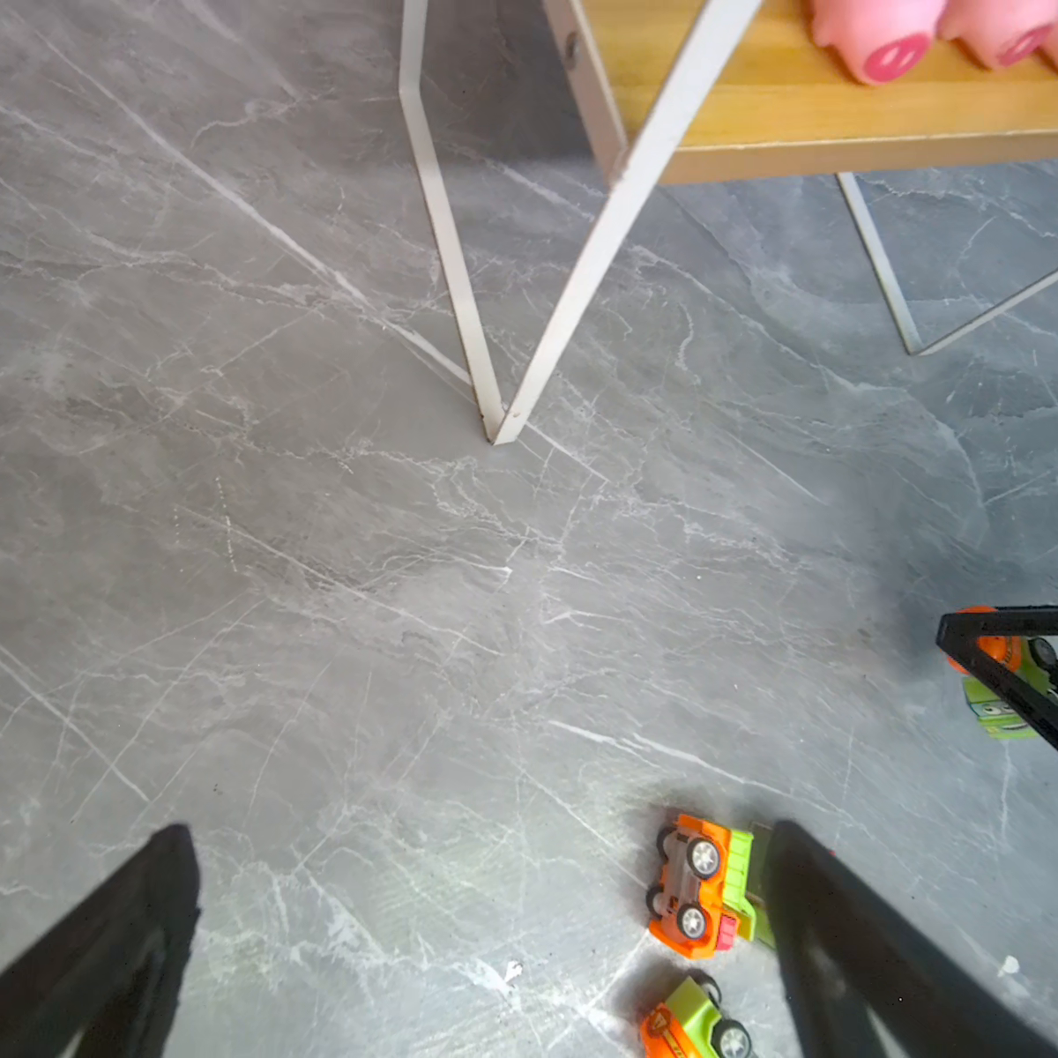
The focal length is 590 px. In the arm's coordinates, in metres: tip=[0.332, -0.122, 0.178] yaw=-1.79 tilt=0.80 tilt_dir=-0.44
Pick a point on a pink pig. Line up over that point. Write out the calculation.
Pink pig: at (877, 34)
Spot straight below the gripper: (399, 770)
Offset right in the image ~ 0.101 m
Offset up in the image ~ 0.179 m
Image right, in the arm's axes = (cos(yaw), sin(yaw)) = (cos(-1.79), sin(-1.79)) = (-0.217, -0.976)
Image up, in the arm's axes = (-sin(yaw), cos(yaw)) = (0.976, -0.217)
Move = offset right * image right + offset up * image up = 0.101 * (-0.217, -0.976) + 0.179 * (0.976, -0.217) = (0.153, -0.137) m
Goal = tip + move = (0.332, -0.122) + (0.153, -0.137) = (0.485, -0.259) m
Distance to move = sqrt(0.153**2 + (-0.137)**2) = 0.205 m
Lined up already (within 0.02 m)? 0.205 >= 0.02, so no
